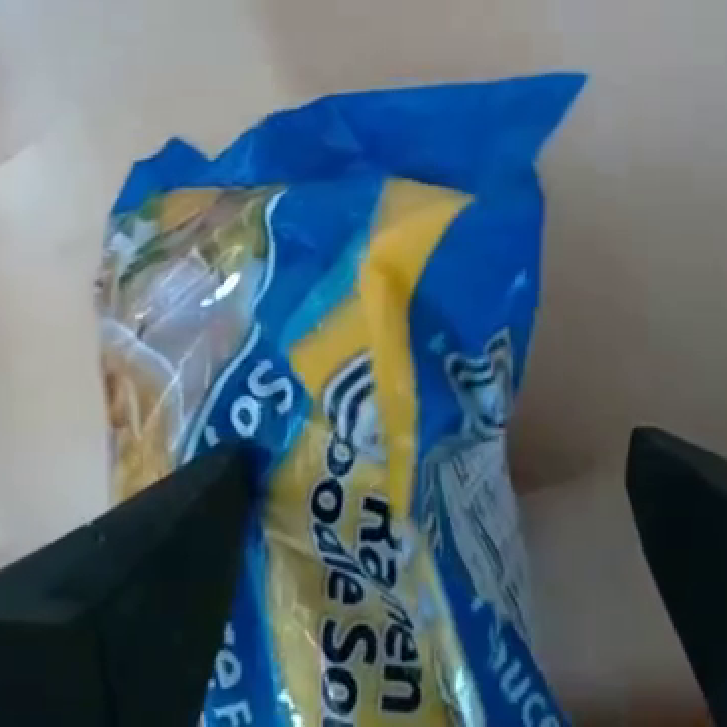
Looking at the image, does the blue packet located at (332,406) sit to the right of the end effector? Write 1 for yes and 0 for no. 0
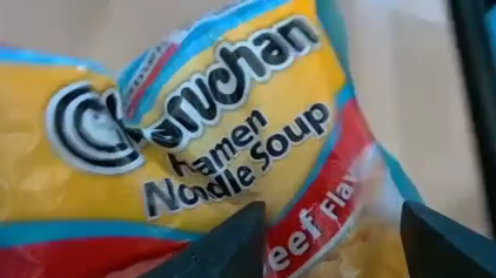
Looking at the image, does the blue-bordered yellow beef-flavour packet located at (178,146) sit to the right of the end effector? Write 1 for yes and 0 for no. 0
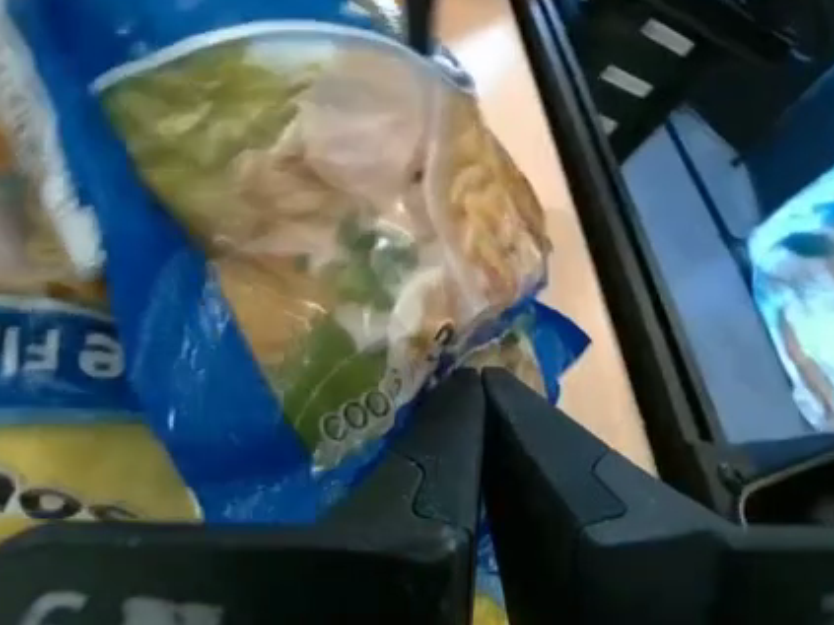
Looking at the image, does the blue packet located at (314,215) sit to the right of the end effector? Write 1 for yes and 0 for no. 0
